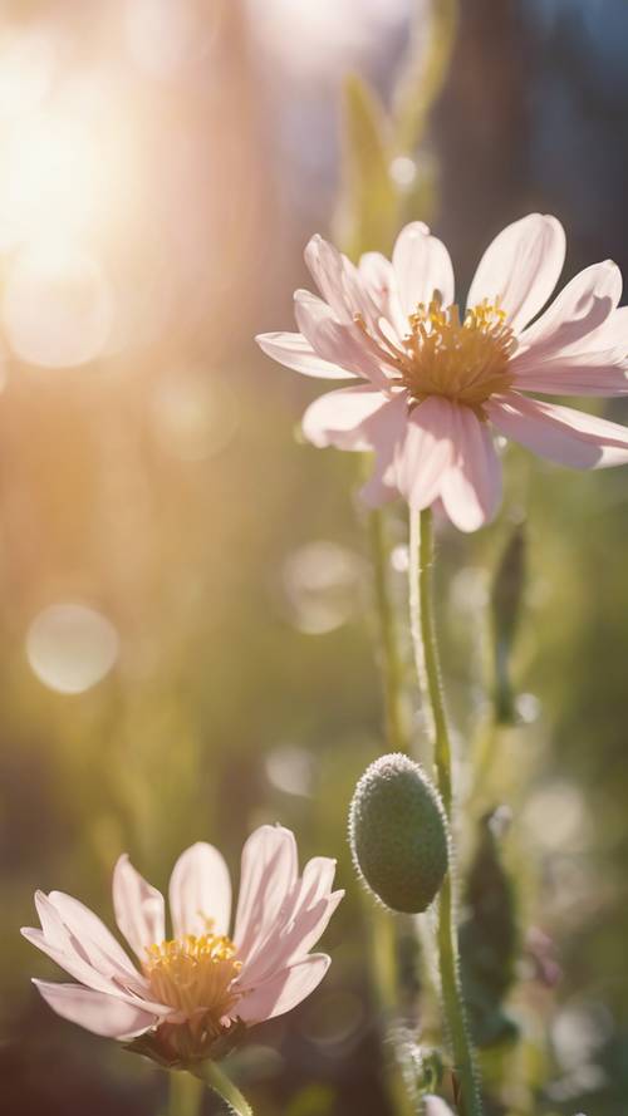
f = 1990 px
[request] Quick check: width of the yellow flower center @ (x=457, y=353)? Roughly is fine.
[reply] 2 cm.
[request] What is the longest dimension of the green seed pod @ (x=398, y=834)? Roughly is fine.
[reply] 2 cm.
[request] What is the maximum extent of the pink flower @ (x=196, y=948)? Roughly is fine.
[reply] 4 cm.
[request] How long would a straight line from the pale pink petal @ (x=264, y=884) to the pink flower @ (x=196, y=948) be? Roughly is fine.
[reply] 2 cm.
[request] Distance, the yellow flower center @ (x=457, y=353) to the green seed pod @ (x=398, y=834)? Roughly is fine.
[reply] 8 cm.
